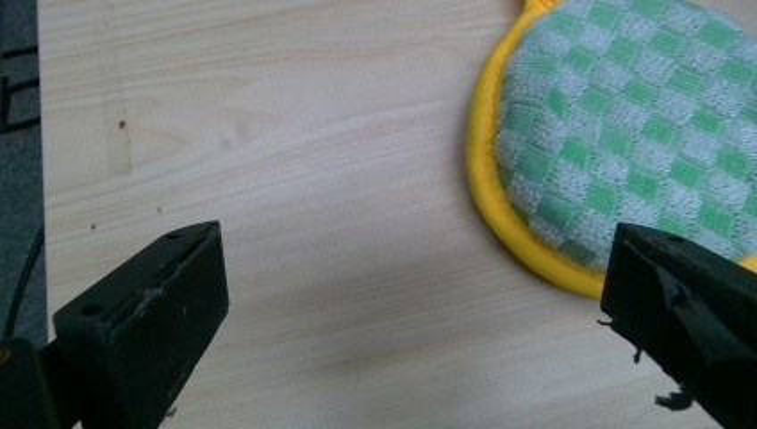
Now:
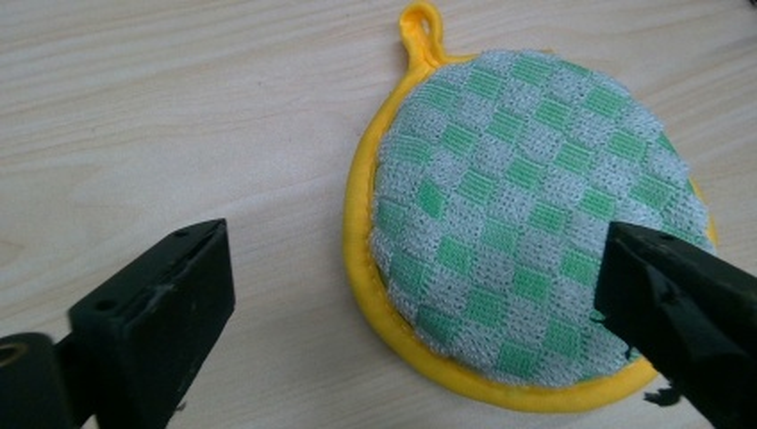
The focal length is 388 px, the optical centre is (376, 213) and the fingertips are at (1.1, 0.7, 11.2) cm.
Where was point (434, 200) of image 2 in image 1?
[559, 106]
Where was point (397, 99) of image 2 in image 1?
[518, 30]
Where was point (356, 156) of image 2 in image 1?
[480, 76]
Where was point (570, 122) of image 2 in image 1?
[682, 50]
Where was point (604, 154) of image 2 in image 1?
[714, 79]
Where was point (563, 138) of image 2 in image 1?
[675, 64]
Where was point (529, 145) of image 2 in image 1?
[643, 69]
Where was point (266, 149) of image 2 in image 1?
[392, 74]
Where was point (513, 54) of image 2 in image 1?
out of view
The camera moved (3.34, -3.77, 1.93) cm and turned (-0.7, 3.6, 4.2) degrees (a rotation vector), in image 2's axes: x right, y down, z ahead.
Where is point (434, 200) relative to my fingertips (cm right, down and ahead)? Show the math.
Same point in image 1: (559, 106)
Lens distortion: small
With the camera's turn undone = (559, 106) rotated by (0.7, -3.6, -4.2) degrees = (522, 92)
Parallax in y = 92 - 200 = -108 px
Pixels from centre = 92 - 213 = -121 px
Depth = (focal length × move down - pixels from centre × move ahead) / parallax = (388 × (-3.77) - (-121) × 1.93) / (-108) = (-1462.76 - (-233.53)) / (-108) = -1229.23 / (-108) = 11.4 cm
Right of the camera = (x - centre x) × depth / focal length = (434 - 376) × 11.4 / 388 = 1.7 cm
Down from the camera = (y - centre y) × depth / focal length = (200 - 213) × 11.4 / 388 = -0.4 cm
From the fingertips = (right, down, depth) - fingertips = (1.7, -0.4, 11.4) - (1.1, 0.7, 11.2) = (0.6, -1.1, 0.2) cm
Between the fingers? yes
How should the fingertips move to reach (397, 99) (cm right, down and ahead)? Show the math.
Same point in image 1: (518, 30)
Lens distortion: small
With the camera's turn undone = (518, 30) rotated by (0.7, -3.6, -4.2) degrees = (478, 19)
Parallax in x = 478 - 397 = 81 px
Pixels from centre = 478 - 376 = 102 px
Depth = (focal length × move right - pixels from centre × move ahead) / parallax = (388 × 3.34 - 102 × 1.93) / 81 = (1295.92 - 196.86) / 81 = 1099.06 / 81 = 13.6 cm
Right of the camera = (x - centre x) × depth / focal length = (397 - 376) × 13.6 / 388 = 0.7 cm
Down from the camera = (y - centre y) × depth / focal length = (99 - 213) × 13.6 / 388 = -4.0 cm
From the fingertips = (right, down, depth) - fingertips = (0.7, -4.0, 13.6) - (1.1, 0.7, 11.2) = (-0.4, -4.7, 2.4) cm
Between the fingers? no
